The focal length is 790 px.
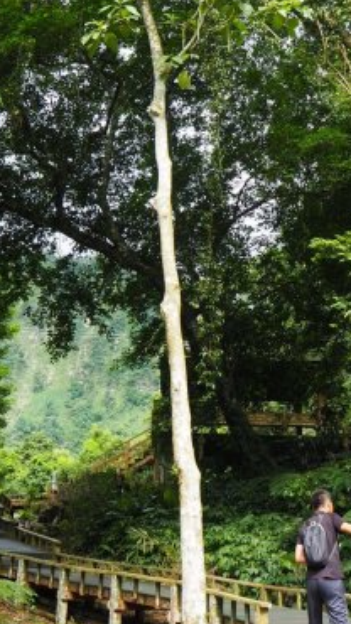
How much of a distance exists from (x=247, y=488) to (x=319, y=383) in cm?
527

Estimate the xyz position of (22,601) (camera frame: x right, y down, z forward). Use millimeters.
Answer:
(-2925, 5528, 15658)

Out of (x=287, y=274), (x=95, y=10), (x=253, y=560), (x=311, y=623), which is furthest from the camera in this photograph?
(x=287, y=274)

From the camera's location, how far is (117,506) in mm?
20802

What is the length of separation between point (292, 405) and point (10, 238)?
10.5 m

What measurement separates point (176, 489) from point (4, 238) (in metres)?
8.28

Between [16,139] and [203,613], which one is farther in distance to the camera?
[16,139]

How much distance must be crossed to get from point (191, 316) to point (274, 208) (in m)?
4.21

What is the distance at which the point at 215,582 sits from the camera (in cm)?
1476

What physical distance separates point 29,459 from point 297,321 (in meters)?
29.9

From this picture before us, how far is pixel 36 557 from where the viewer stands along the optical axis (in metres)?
19.1

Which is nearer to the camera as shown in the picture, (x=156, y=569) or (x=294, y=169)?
(x=156, y=569)

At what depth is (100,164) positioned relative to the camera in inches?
845

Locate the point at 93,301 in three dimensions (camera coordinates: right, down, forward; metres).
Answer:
(-2.58, -0.36, 25.08)

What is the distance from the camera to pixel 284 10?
9.73 meters

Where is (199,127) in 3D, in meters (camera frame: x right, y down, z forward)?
(0.67, -5.09, 21.53)

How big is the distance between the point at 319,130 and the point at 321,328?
621 cm

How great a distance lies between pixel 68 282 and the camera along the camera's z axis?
24.5m

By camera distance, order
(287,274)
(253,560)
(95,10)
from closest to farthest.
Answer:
(253,560)
(95,10)
(287,274)

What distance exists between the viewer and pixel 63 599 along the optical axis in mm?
16474

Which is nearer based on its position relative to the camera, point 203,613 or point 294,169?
point 203,613

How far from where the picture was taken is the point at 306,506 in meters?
17.1

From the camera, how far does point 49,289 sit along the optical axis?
2436cm
